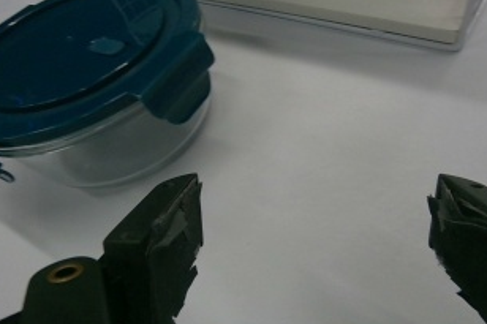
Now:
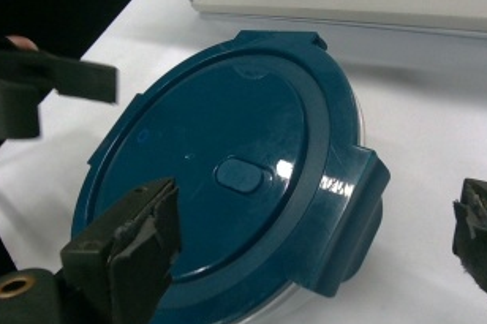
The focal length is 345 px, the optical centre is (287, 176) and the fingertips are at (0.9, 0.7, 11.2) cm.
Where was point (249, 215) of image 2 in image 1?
[107, 67]
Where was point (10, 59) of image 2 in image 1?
out of view
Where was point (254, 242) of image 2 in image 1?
[106, 82]
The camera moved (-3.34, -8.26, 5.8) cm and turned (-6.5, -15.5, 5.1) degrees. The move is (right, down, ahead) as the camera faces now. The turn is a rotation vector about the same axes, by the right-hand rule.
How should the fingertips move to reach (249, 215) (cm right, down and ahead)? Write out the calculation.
Match in image 1: (107, 67)
Lens distortion: small
Without the rotation = (107, 67) rotated by (6.5, 15.5, -5.1) degrees = (199, 47)
Shift in y = 47 - 215 = -168 px
Pixels from centre = 47 - 176 = -129 px
Depth = (focal length · move down - pixels from centre · move ahead) / shift = (345 · (-8.26) - (-129) · 5.8) / (-168) = (-2849.7 - (-748.2)) / (-168) = -2101.5 / (-168) = 12.5 cm
Right of the camera = (x - centre x) · depth / focal length = (249 - 287) · 12.5 / 345 = -1.4 cm
Down from the camera = (y - centre y) · depth / focal length = (215 - 176) · 12.5 / 345 = 1.4 cm
Offset = (right, down, depth) - fingertips = (-1.4, 1.4, 12.5) - (0.9, 0.7, 11.2) = (-2.3, 0.7, 1.3) cm
Would closing now pinch that exact spot? maybe
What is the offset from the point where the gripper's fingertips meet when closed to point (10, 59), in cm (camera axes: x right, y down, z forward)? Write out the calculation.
Match in image 1: out of view, so can't triangulate
Depth by eye ≈ 19.6 cm
Right of the camera ≈ -15.9 cm
Down from the camera ≈ -6.8 cm
Offset = (right, down, depth) - fingertips = (-15.9, -6.8, 19.6) - (0.9, 0.7, 11.2) = (-16.8, -7.5, 8.4) cm
Would closing now pinch that exact spot? no
